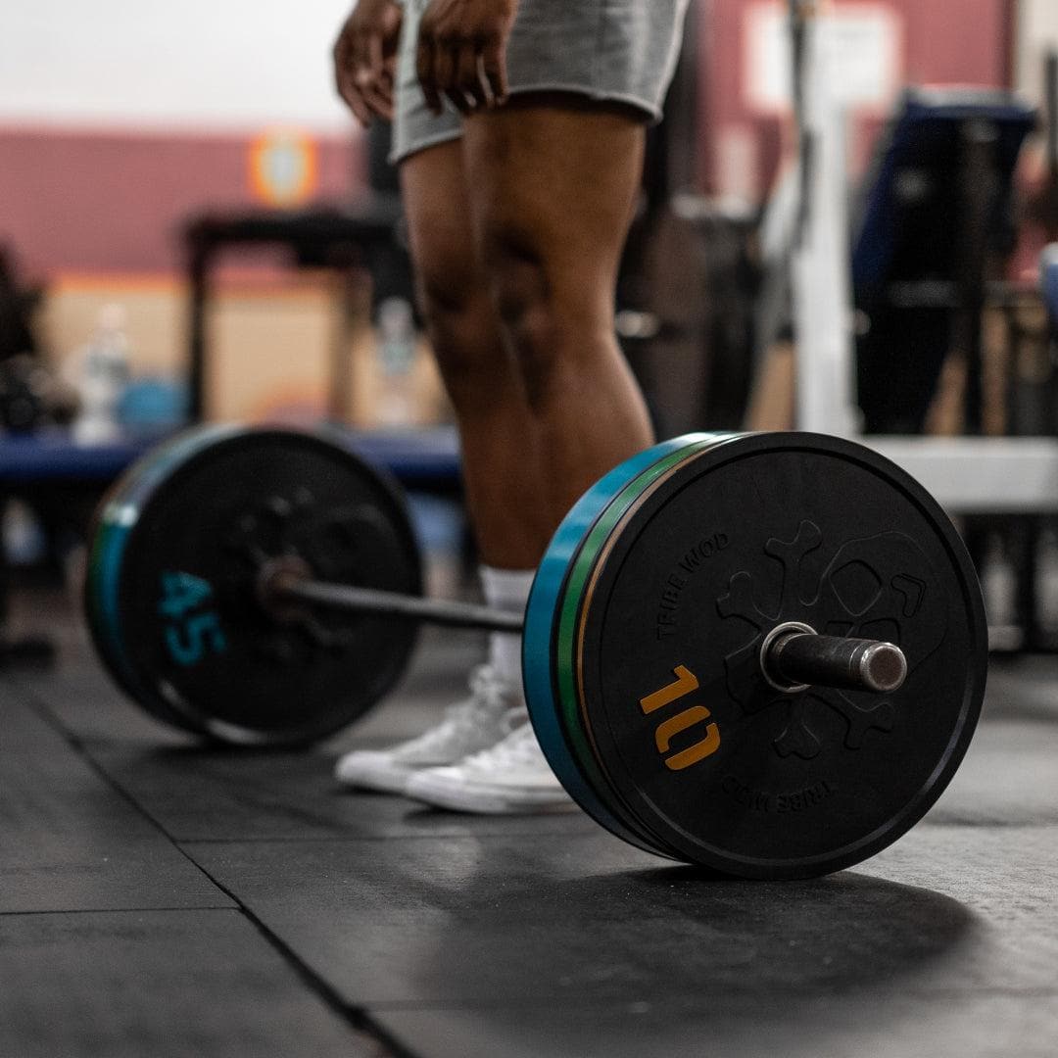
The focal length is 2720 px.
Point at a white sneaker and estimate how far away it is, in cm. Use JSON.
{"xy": [440, 739], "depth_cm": 343.2}
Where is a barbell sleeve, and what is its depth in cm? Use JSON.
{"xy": [835, 662], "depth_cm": 267.0}
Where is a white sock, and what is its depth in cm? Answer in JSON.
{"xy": [509, 600], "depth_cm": 339.9}
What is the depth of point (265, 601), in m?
3.779
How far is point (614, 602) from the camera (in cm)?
273.0
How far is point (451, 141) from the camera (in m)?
3.345
